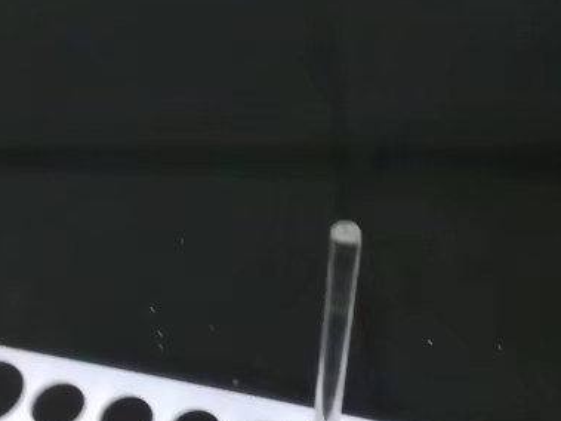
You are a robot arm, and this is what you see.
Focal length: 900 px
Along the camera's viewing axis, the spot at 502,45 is 68 centimeters out.
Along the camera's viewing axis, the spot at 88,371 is 38 centimeters out.
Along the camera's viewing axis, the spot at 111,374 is 38 centimeters out.
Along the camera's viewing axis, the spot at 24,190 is 55 centimeters out.
